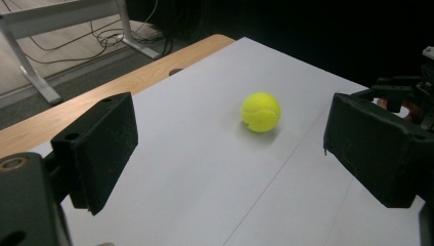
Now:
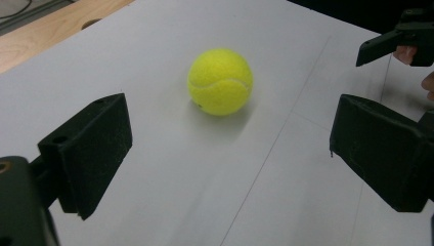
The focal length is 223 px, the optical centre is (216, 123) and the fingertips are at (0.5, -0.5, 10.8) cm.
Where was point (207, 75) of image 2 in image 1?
[254, 106]
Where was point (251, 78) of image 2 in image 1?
[279, 111]
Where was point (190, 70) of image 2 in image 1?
[243, 103]
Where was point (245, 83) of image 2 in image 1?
[276, 113]
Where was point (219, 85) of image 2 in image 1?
[261, 112]
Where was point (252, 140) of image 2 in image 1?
[277, 150]
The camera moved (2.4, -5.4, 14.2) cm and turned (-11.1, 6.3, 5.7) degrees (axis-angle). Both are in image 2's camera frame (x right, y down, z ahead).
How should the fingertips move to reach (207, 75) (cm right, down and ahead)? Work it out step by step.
In image 1: (254, 106)
Lens distortion: small
With the camera's turn undone = (254, 106) rotated by (11.1, -6.3, -5.7) degrees = (226, 59)
Parallax in x = 226 - 207 = 19 px
Pixels from centre = 226 - 216 = 10 px
Depth = (focal length * move right - pixels from centre * move ahead) / parallax = (223 * 2.4 - 10 * 14.2) / 19 = (535.2 - 142) / 19 = 393.2 / 19 = 20.7 cm
Right of the camera = (x - centre x) * depth / focal length = (207 - 216) * 20.7 / 223 = -0.8 cm
Down from the camera = (y - centre y) * depth / focal length = (75 - 123) * 20.7 / 223 = -4.5 cm
From the fingertips = (right, down, depth) - fingertips = (-0.8, -4.5, 20.7) - (0.5, -0.5, 10.8) = (-1.3, -4.0, 9.9) cm
Would closing now pinch that exact spot? no
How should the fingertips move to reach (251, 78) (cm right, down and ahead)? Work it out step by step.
In image 1: (279, 111)
Lens distortion: small, but the point shifts too little to triangulate reliably
Estimated depth ~ 21.9 cm
Right of the camera = (x - centre x) * depth / focal length = (251 - 216) * 21.9 / 223 = 3.4 cm
Down from the camera = (y - centre y) * depth / focal length = (78 - 123) * 21.9 / 223 = -4.4 cm
From the fingertips = (right, down, depth) - fingertips = (3.4, -4.4, 21.9) - (0.5, -0.5, 10.8) = (2.9, -3.9, 11.1) cm
Would closing now pinch that exact spot? no
